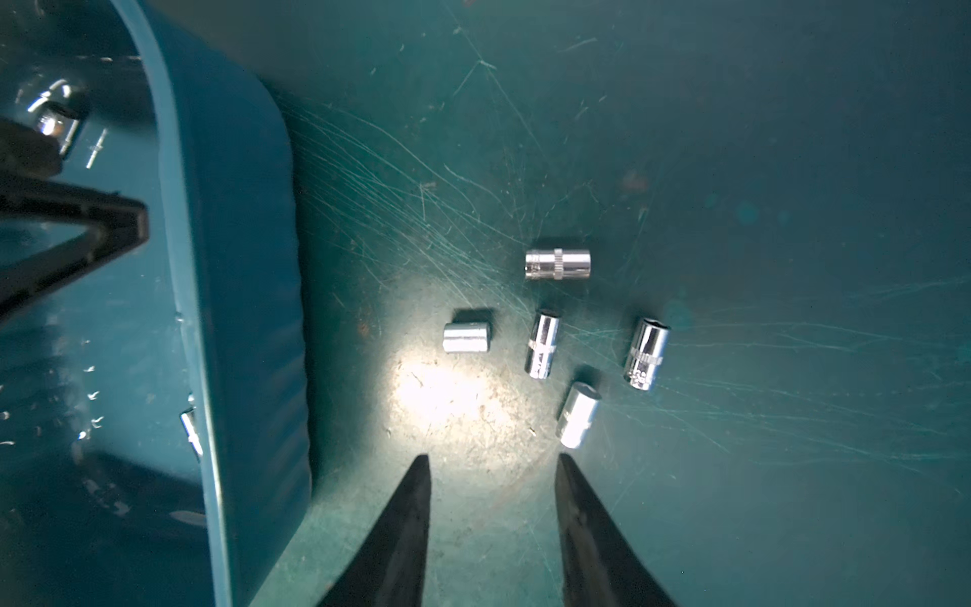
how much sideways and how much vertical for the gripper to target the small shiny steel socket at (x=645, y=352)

65 millimeters to the right and 6 millimeters up.

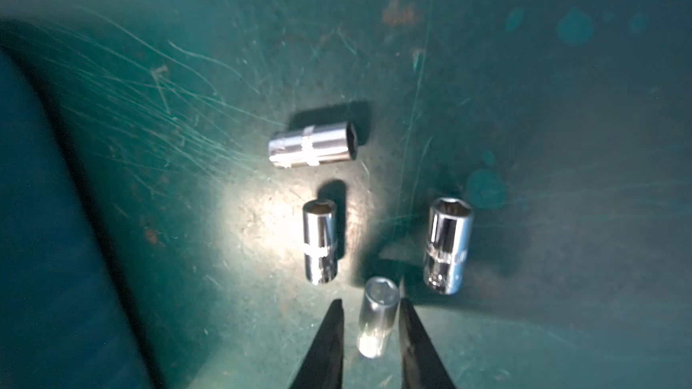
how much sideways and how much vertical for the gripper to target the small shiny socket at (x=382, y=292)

6 millimeters to the right and 10 millimeters up.

